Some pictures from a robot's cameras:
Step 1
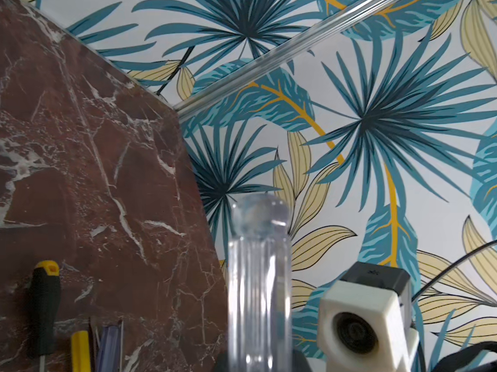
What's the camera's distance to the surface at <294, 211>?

The depth is 76.6 centimeters.

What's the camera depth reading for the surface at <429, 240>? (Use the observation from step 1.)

The depth is 64.9 centimeters.

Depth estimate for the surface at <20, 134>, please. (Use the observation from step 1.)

The camera is 37.4 centimeters from the surface at <20, 134>.

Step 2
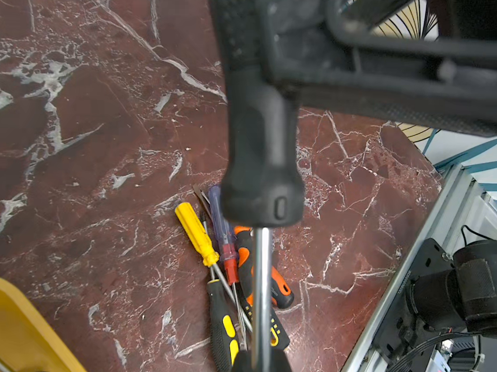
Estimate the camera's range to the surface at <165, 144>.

35.9 centimeters, roughly.

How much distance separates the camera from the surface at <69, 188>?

That's 30.0 centimeters.

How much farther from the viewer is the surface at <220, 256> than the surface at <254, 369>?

23.0 centimeters behind.

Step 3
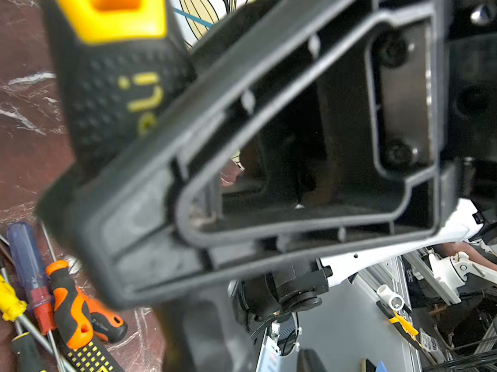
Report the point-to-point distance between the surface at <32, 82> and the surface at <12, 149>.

~11.5 centimeters

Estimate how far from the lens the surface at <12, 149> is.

It's about 34.8 centimeters away.

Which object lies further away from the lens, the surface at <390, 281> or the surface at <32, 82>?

That would be the surface at <390, 281>.

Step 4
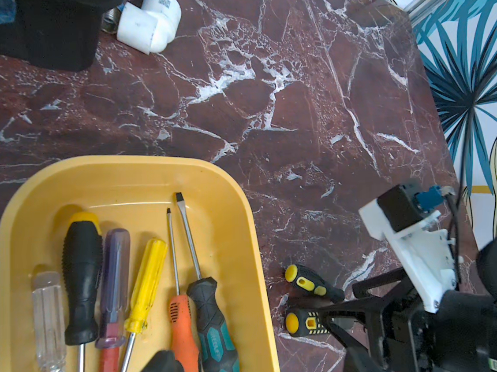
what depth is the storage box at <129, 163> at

About 21.2 centimeters.

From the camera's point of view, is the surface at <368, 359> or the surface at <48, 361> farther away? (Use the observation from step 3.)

That would be the surface at <368, 359>.

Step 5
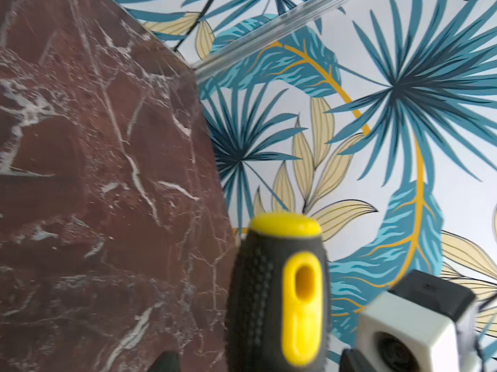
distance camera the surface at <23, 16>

About 36.7 centimeters from the camera.

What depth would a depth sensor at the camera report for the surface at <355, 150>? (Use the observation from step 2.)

I'd say 48.3 centimeters.

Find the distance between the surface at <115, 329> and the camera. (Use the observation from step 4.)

Roughly 21.9 centimeters from the viewpoint.

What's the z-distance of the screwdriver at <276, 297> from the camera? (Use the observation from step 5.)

About 6.2 centimeters.

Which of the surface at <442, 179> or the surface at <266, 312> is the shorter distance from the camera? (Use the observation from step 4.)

Should be the surface at <266, 312>.

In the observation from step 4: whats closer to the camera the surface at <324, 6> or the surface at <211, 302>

It looks like the surface at <211, 302> is nearer.

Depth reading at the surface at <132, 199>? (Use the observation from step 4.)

That's 26.2 centimeters.

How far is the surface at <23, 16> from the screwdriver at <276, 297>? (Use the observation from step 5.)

It comes to 46.1 centimeters.

